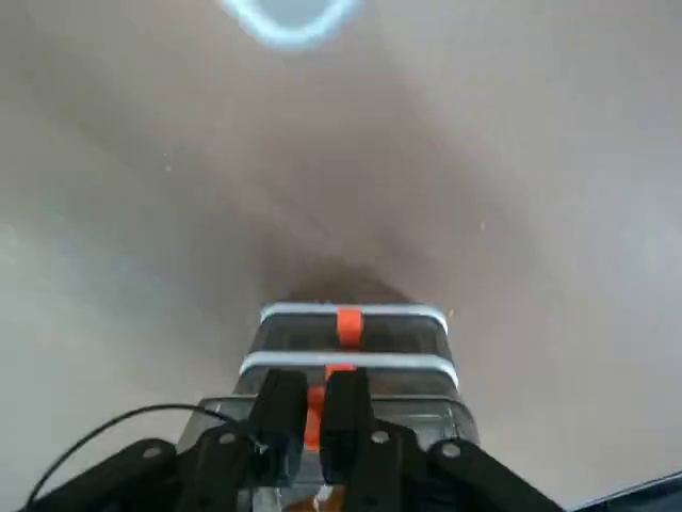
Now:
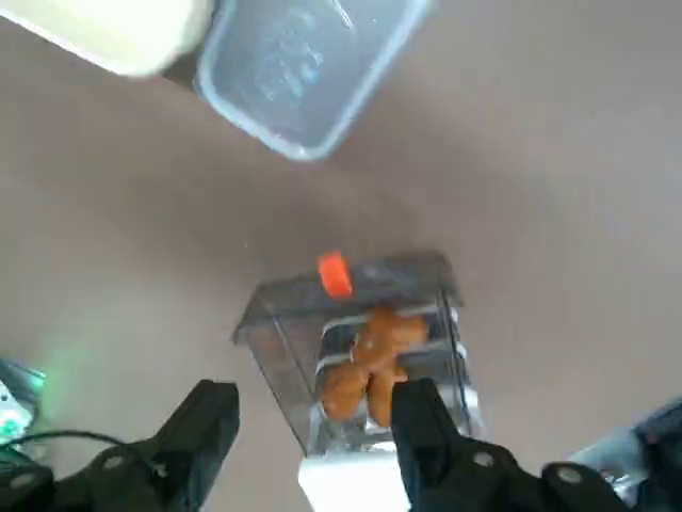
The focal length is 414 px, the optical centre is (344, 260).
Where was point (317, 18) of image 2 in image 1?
out of view
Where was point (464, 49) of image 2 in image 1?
out of view
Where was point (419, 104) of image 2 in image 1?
out of view
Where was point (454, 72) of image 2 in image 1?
out of view
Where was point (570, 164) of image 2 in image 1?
[661, 137]
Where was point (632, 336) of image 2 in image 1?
[656, 389]
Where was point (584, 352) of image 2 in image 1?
[592, 399]
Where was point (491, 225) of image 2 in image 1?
[527, 207]
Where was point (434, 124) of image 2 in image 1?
[489, 28]
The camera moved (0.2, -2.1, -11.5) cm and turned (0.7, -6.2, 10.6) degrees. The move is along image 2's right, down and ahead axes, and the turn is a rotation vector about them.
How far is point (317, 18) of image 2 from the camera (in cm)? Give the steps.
In image 1: out of view, so can't triangulate
Depth by eye ≈ 27.4 cm
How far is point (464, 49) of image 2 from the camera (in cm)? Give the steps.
In image 1: out of view, so can't triangulate
Depth by eye ≈ 27.7 cm
